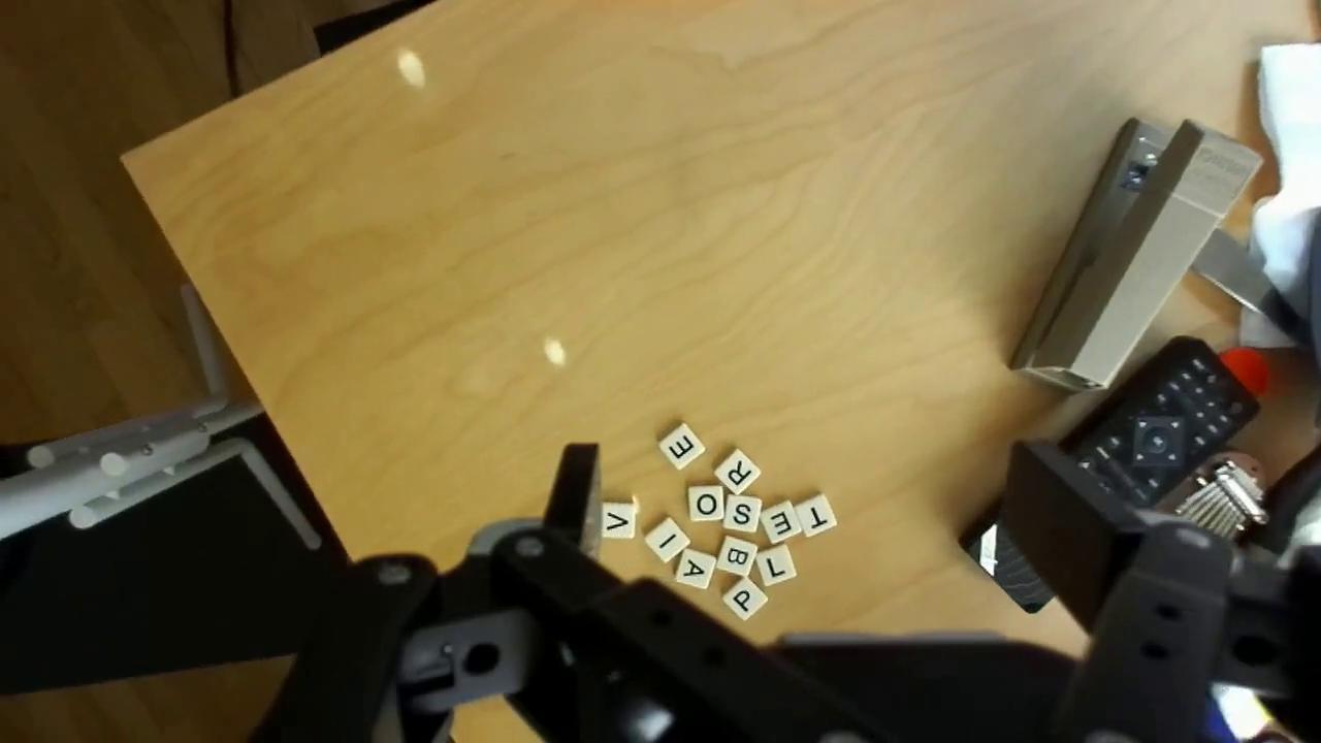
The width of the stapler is 0.058 m.
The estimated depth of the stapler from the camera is 0.346 m.
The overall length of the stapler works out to 0.135 m.
